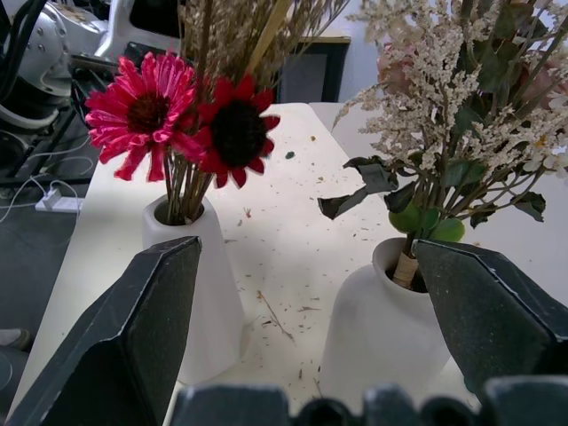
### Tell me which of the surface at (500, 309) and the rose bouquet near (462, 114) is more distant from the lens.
rose bouquet near (462, 114)

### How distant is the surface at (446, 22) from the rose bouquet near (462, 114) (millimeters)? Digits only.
38

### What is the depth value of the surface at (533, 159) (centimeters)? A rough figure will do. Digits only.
16

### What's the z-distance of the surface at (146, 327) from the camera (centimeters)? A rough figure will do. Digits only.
6

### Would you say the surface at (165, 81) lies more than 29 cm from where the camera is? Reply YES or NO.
NO

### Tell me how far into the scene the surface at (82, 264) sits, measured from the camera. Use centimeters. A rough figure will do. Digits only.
37

